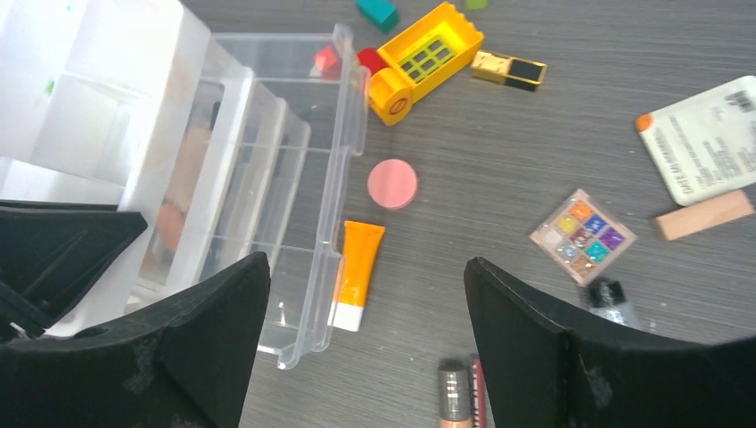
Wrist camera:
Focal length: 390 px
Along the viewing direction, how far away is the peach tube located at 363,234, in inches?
17.0 inches
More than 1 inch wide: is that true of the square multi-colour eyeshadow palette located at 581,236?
yes
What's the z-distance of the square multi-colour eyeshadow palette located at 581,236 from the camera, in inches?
15.0 inches
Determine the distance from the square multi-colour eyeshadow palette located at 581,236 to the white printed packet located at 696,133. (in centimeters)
15.2 centimeters
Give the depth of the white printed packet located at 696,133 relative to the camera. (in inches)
14.8 inches
